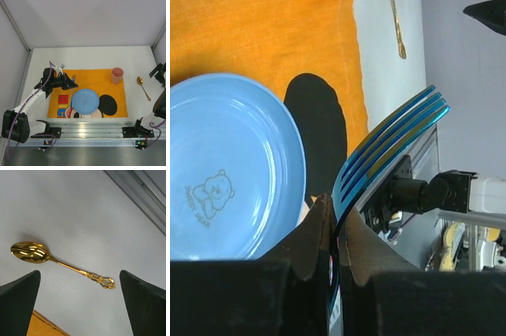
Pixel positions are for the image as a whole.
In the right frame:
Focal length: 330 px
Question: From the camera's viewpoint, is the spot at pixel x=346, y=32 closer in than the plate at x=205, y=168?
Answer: No.

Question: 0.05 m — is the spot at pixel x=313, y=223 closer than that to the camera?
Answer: No.

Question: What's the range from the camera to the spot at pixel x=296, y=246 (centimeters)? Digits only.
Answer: 8.9

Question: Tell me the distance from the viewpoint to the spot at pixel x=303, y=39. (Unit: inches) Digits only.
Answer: 14.5

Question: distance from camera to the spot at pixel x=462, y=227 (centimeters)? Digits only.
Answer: 117.0

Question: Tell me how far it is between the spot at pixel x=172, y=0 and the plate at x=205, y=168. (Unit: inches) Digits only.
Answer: 5.1

